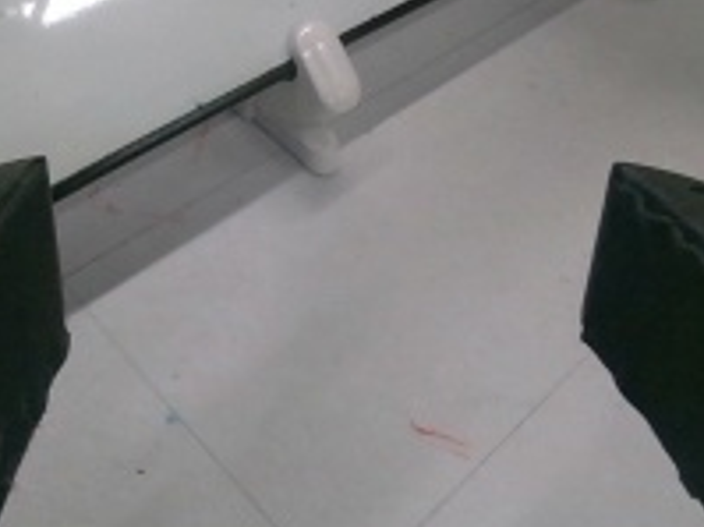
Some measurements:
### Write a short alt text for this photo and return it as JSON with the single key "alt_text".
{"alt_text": "View between two dark gripper fingers of a pale marked surface and a glossy white panel with a rounded white piece on its dark edge"}

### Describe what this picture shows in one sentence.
Two dark gripper fingers frame a pale, scuffed surface with thin seams and a reddish mark, while a rounded white piece sits on the dark edge of a glossy white panel at the upper left.

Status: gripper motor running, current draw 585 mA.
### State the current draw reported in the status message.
The reported current draw is 585 mA.

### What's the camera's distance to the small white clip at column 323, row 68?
7.0 inches

